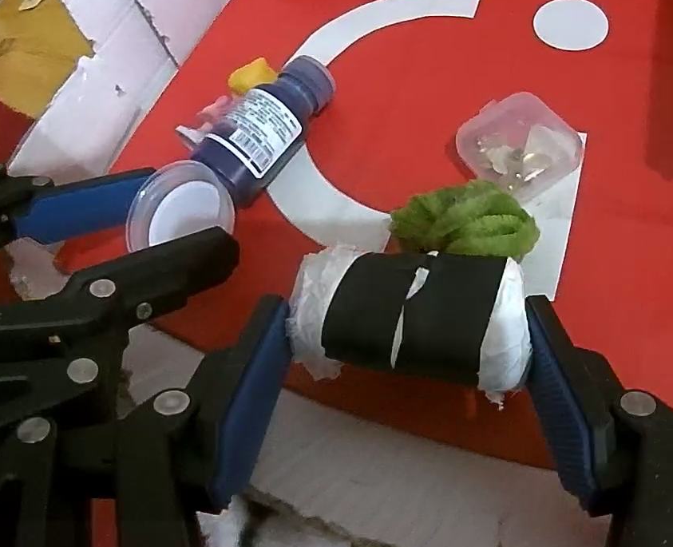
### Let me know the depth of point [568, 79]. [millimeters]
About 160 millimeters.

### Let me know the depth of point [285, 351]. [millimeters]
About 114 millimeters.

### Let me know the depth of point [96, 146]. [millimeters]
About 202 millimeters.

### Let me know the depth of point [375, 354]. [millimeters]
About 110 millimeters.

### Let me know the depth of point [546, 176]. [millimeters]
About 150 millimeters.

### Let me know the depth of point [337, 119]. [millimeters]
About 185 millimeters.

